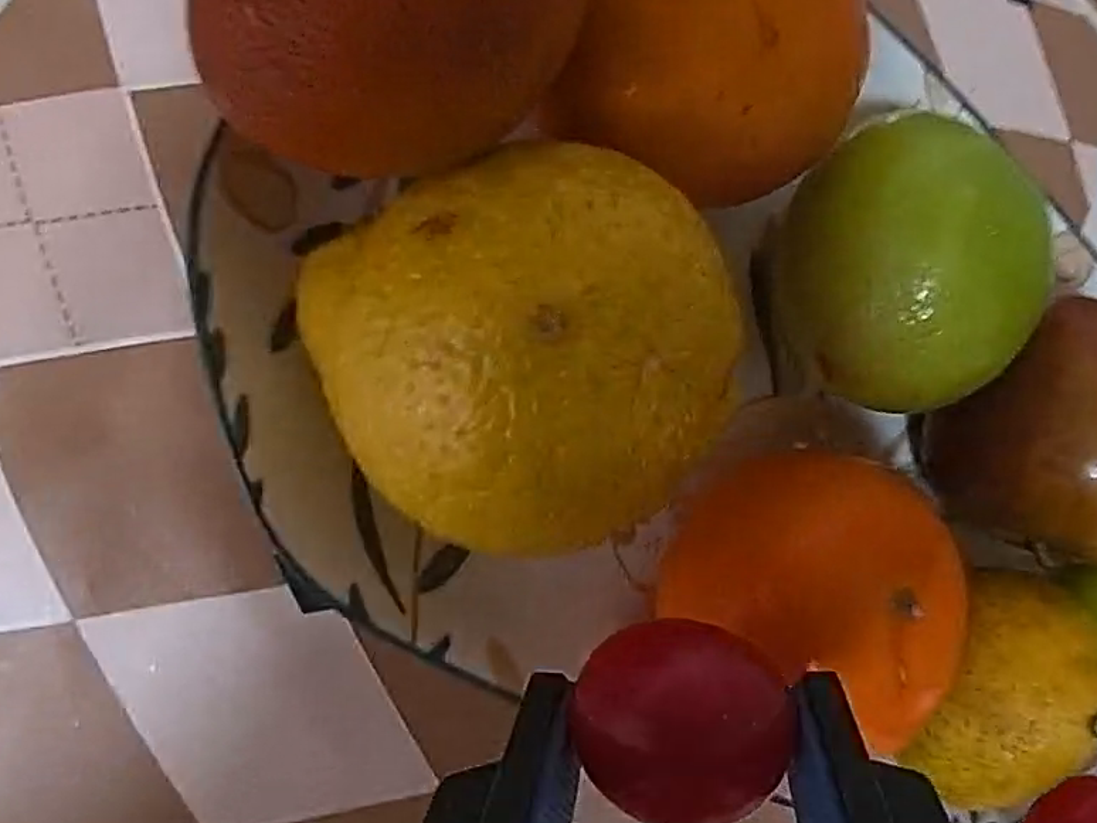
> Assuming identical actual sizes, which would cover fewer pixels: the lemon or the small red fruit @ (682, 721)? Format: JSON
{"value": "the lemon"}
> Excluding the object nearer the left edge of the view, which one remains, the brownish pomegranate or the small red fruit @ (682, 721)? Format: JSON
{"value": "the brownish pomegranate"}
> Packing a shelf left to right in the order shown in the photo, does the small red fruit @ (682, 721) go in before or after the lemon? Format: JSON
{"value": "before"}
